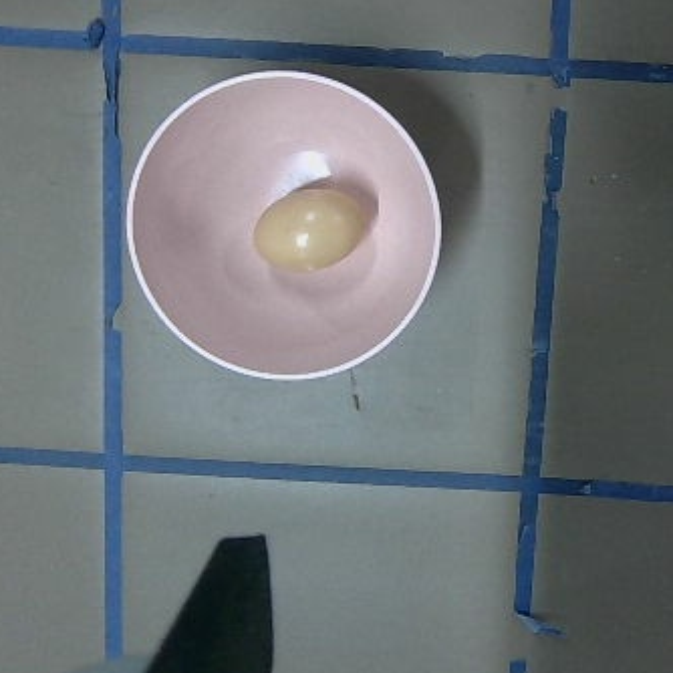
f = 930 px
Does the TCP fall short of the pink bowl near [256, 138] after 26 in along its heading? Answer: No.
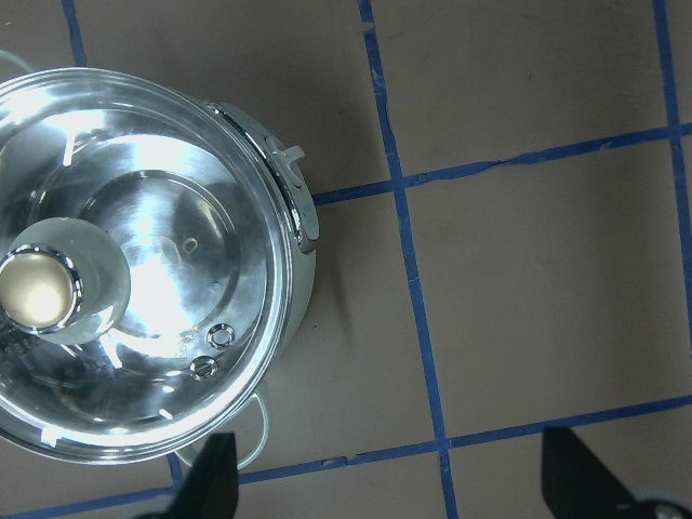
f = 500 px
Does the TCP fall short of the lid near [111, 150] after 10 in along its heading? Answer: No.
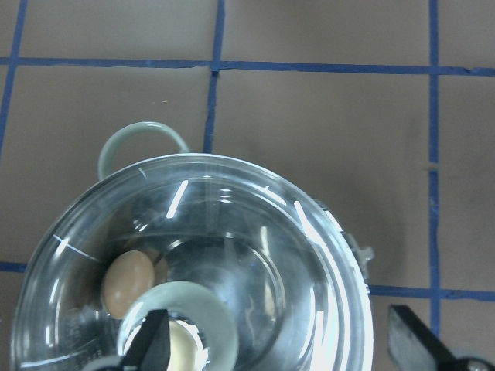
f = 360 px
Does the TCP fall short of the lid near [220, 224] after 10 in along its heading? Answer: No.
